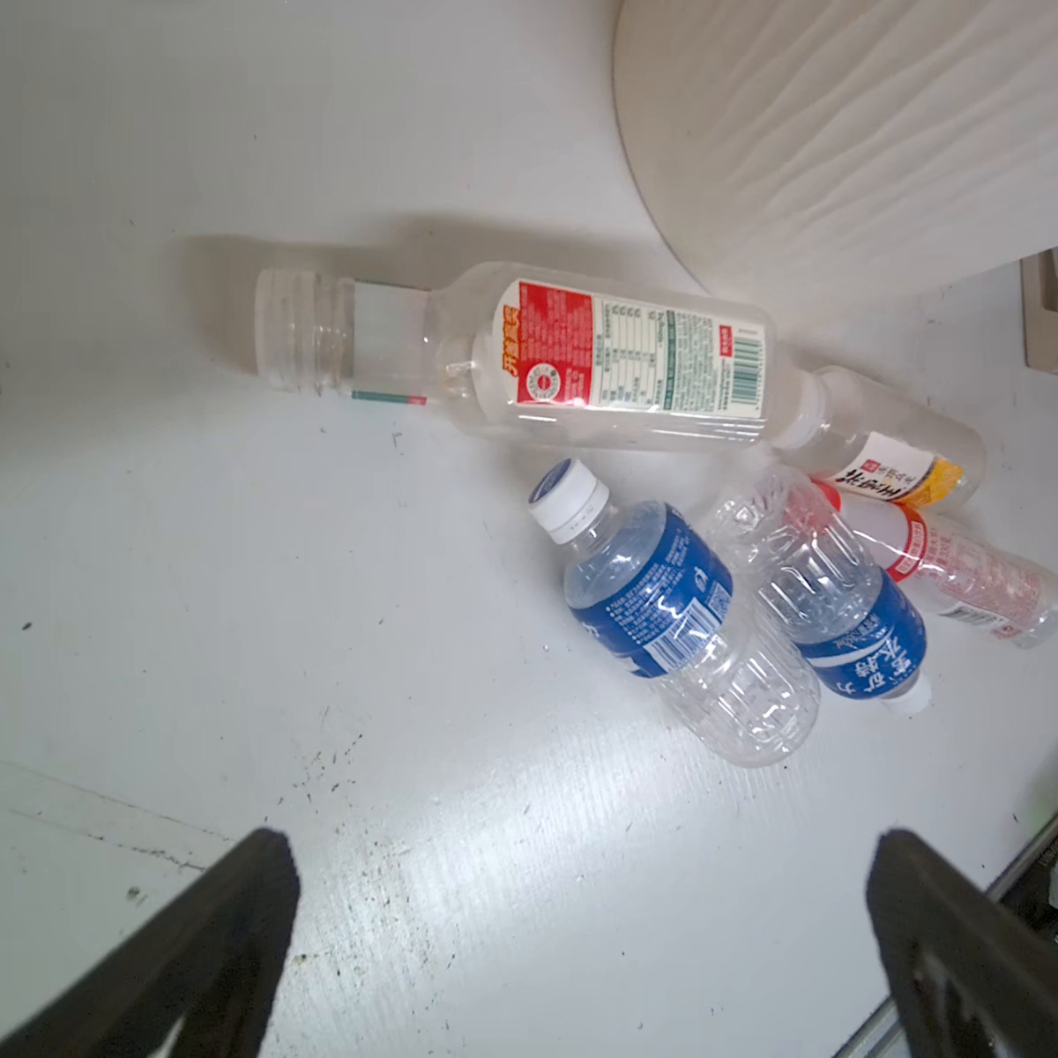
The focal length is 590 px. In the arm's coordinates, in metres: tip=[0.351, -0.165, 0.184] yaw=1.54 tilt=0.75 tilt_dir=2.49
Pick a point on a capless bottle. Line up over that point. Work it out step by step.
Capless bottle: pixel (601, 358)
Going straight down, the gripper lands at: (381, 709)
Gap right in the picture: about 0.063 m
Gap up in the picture: about 0.126 m
Picture right, in the arm's axes = (cos(yaw), sin(yaw)) = (cos(1.54), sin(1.54)) = (0.031, 1.000)
Picture up, in the arm's axes = (-sin(yaw), cos(yaw)) = (-1.000, 0.031)
Move = gap right * picture right + gap up * picture up = 0.063 * (0.031, 1.000) + 0.126 * (-1.000, 0.031) = (-0.124, 0.067) m
Target = tip + move = (0.351, -0.165) + (-0.124, 0.067) = (0.227, -0.098) m
Length of the move = sqrt((-0.124)^2 + 0.067^2) = 0.141 m
Lined up to begin with (within 0.02 m)? 0.141 >= 0.02, so no
